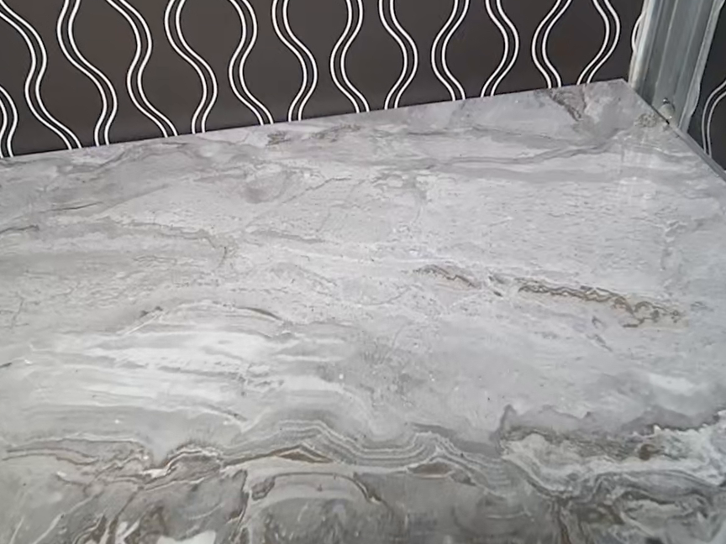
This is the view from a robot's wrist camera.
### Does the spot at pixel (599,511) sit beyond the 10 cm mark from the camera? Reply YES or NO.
YES

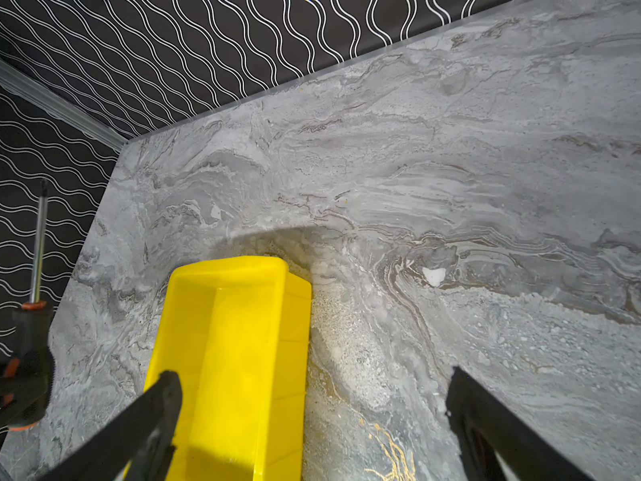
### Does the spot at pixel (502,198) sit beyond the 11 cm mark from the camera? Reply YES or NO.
YES

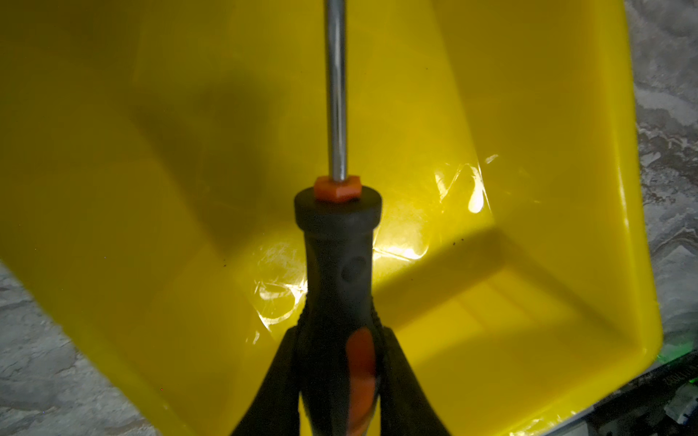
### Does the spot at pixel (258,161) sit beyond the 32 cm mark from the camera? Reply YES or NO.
NO

